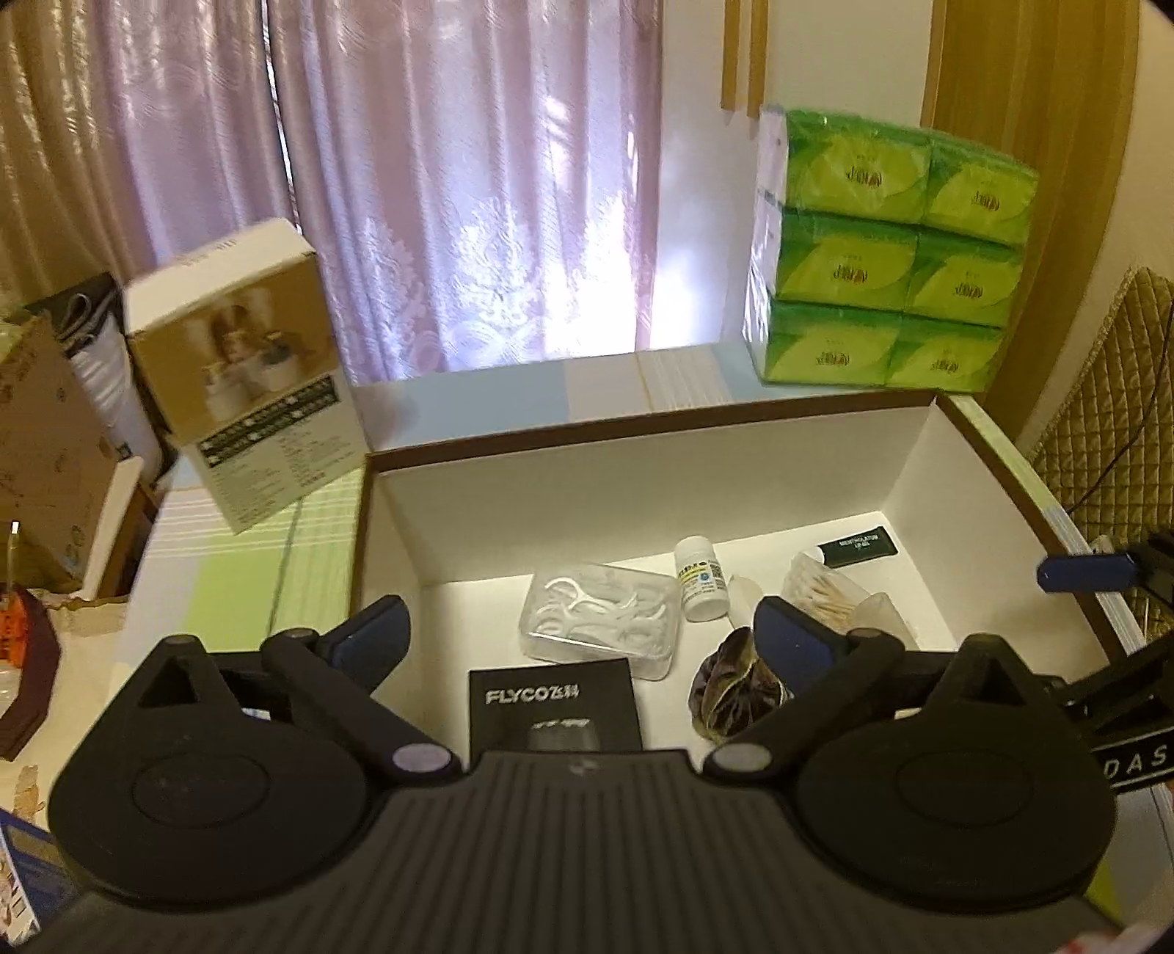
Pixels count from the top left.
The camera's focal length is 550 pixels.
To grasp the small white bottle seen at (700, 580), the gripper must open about 1.1 inches.
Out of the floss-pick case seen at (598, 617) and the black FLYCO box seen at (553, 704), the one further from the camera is the floss-pick case.
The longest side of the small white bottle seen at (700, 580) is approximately 2.1 inches.
